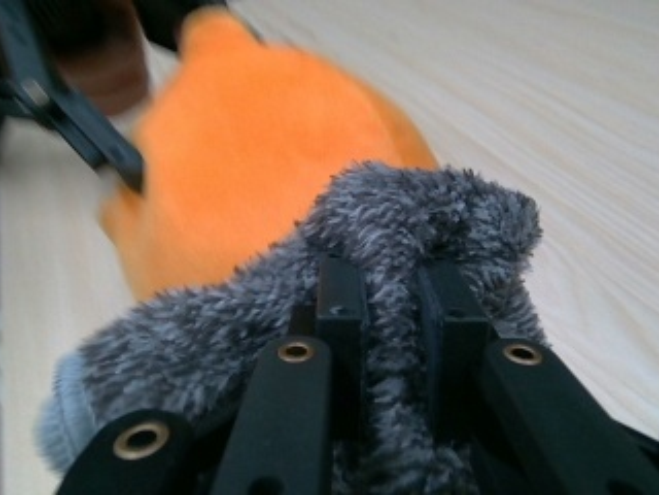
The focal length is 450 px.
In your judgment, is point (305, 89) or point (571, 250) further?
point (571, 250)

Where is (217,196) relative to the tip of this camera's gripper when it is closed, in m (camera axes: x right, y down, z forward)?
(-0.043, -0.021, 0.016)

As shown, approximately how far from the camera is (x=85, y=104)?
5.84 inches

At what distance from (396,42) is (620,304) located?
0.304 m

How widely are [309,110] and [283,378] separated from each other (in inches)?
3.89

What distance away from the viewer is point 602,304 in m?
0.196

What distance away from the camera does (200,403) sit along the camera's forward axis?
75 millimetres

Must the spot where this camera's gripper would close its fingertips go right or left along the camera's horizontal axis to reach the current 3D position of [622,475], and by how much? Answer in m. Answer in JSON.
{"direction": "right", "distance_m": 0.019}

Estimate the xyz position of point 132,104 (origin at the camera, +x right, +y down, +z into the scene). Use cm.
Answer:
(-10.1, -7.4, 23.1)

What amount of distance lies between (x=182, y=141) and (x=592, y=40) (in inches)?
14.95

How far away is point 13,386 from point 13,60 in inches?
5.39

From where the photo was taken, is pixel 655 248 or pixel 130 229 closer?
pixel 130 229

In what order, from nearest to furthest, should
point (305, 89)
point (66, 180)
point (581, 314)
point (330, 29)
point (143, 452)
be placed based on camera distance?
point (143, 452) → point (305, 89) → point (581, 314) → point (66, 180) → point (330, 29)

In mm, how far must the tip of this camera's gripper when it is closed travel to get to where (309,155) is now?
38

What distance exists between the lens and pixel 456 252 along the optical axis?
0.277 ft

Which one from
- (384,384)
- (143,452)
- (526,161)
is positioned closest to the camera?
(143,452)

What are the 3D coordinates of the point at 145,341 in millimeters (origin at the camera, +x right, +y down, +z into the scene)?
(-32, 16, 78)

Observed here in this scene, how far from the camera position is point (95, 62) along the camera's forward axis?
205 millimetres

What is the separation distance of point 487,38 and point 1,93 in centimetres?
37.1

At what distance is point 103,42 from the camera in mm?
205

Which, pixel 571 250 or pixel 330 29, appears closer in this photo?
pixel 571 250

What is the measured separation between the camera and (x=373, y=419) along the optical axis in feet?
0.247

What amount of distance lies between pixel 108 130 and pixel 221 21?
0.189ft

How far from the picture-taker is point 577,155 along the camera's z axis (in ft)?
0.881

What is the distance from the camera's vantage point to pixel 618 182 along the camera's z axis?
9.80 inches

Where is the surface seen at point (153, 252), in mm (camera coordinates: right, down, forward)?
(-55, 2, 140)

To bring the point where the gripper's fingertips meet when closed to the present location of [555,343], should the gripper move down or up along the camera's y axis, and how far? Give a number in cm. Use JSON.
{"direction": "down", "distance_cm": 3.4}
